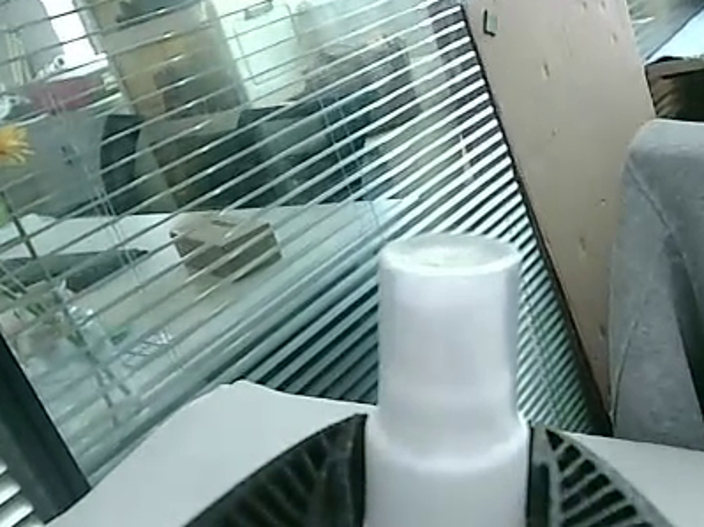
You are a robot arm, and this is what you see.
> Point (284, 268) closer than point (34, 152)? Answer yes or no.
no
> Hey, which is nearer the camera, point (380, 32) or point (678, 471)?
It's point (678, 471).
> Can you tell me which is farther away, point (410, 194) or point (209, 441)?
Point (410, 194) sits farther back.
> Depth reading at point (113, 16), in metres?
It's 0.858 metres away.
